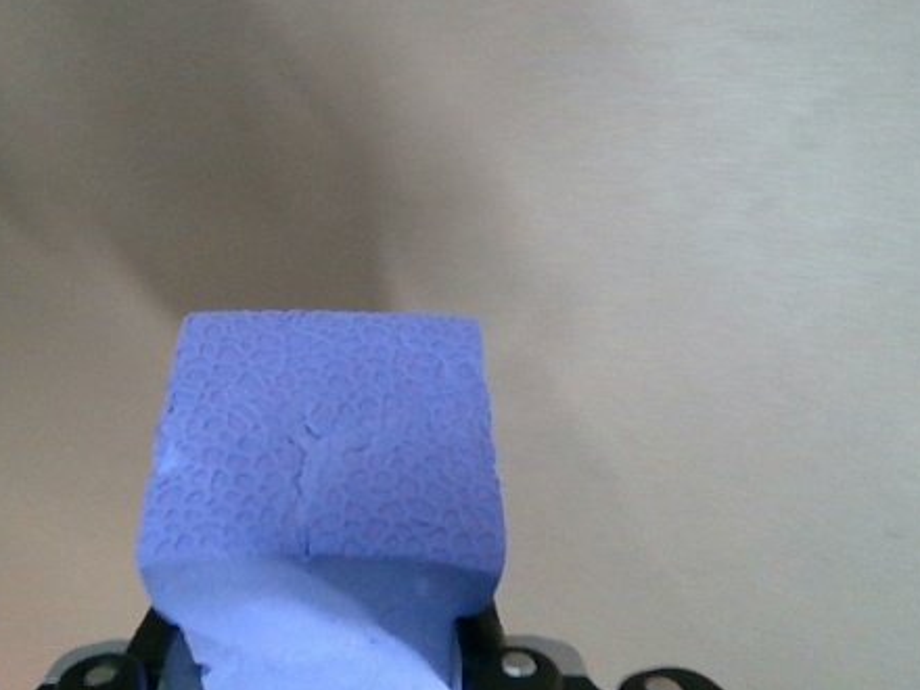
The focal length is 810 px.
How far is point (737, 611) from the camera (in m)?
0.260
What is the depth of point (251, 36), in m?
0.216
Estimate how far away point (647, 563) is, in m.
0.259
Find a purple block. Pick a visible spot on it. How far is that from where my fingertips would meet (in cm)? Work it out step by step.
Where the fingertips would meet: at (330, 590), depth ≈ 16.4 cm
Purple block: at (320, 534), depth ≈ 12.4 cm
Forward = object depth − fingertip depth = 12.4 − 16.4 = -4.0 cm
Right of the fingertips ≈ 0.1 cm
Down from the fingertips ≈ -2.3 cm
Distance = √(forward² + right² + down²) = √((-4.0)² + 0.1² + (-2.3)²) = 4.6 cm
